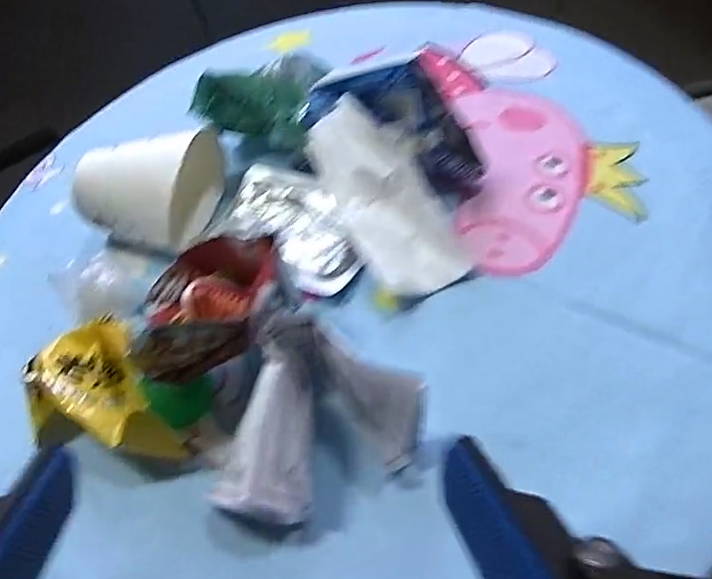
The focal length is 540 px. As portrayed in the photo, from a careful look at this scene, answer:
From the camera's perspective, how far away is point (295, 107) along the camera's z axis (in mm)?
288

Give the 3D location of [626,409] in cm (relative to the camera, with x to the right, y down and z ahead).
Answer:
(11.1, 4.6, 19.3)

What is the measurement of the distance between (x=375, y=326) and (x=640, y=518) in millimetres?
142

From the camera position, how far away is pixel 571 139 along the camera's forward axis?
0.297 meters

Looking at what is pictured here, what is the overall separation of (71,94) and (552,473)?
3.094ft

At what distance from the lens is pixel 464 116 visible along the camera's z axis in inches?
12.97

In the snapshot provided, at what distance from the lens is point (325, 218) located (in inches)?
10.87

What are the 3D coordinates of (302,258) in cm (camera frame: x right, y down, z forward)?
(-2.6, -1.5, 26.5)

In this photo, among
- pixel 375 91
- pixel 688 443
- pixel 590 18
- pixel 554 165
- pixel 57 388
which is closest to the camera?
pixel 688 443

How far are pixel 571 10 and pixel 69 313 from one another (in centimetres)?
106.7

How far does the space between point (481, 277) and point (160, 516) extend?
0.586ft

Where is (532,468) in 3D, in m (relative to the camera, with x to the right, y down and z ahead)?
(0.068, 0.066, 0.187)

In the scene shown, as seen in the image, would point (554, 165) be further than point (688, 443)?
Yes

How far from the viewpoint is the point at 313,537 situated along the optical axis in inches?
7.31

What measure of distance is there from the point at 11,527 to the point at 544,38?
0.441m

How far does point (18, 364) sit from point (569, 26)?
44.03 inches

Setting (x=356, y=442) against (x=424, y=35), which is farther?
(x=424, y=35)

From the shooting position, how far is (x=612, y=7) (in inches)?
36.91

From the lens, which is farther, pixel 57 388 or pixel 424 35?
pixel 424 35

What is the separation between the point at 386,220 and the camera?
260mm

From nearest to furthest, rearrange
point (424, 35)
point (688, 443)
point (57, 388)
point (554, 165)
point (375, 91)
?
point (688, 443) < point (57, 388) < point (375, 91) < point (554, 165) < point (424, 35)

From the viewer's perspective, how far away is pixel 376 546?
0.180 m

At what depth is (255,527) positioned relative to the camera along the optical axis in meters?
0.191
